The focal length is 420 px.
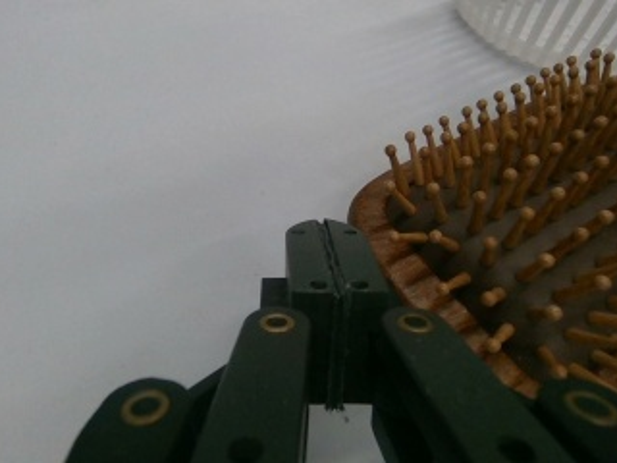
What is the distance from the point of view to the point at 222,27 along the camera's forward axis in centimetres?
19.9

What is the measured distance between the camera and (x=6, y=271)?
121 mm

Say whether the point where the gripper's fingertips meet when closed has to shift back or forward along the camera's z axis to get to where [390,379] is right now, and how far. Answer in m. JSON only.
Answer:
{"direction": "back", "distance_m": 0.045}

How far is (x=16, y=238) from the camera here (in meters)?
0.128

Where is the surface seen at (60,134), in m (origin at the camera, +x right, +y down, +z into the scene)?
(-0.096, -0.038, 0.155)

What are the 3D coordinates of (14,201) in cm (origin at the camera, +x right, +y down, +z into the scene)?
(-10.1, -1.0, 13.6)

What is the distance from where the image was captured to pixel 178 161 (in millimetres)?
151

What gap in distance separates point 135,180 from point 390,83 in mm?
113

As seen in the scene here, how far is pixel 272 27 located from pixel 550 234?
0.521 feet

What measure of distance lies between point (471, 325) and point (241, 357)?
5.3cm

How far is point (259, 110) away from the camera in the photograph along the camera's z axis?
168 millimetres

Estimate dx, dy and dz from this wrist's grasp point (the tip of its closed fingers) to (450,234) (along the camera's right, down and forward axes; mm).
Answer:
(33, -7, -10)

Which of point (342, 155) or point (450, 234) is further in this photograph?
point (342, 155)

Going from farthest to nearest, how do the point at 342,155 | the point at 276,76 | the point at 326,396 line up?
the point at 276,76 → the point at 342,155 → the point at 326,396

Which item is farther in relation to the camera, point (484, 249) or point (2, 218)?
point (2, 218)

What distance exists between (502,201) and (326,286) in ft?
0.175

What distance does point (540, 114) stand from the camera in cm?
12.1

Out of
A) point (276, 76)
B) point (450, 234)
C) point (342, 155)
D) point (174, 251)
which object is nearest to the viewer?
point (450, 234)

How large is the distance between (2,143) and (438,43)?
0.632 ft

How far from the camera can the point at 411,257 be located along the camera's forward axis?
0.325 feet

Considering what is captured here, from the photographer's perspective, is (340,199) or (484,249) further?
(340,199)

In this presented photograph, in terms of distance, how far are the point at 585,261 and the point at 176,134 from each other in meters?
0.135

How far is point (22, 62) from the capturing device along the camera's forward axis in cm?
17.7

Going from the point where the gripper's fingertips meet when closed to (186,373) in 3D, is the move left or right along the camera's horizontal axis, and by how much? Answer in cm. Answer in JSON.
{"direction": "left", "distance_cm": 3.4}

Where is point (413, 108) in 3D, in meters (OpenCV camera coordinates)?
(0.043, -0.050, 0.174)

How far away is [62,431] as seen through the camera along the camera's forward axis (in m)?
0.099

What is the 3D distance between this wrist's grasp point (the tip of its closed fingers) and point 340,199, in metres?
0.038
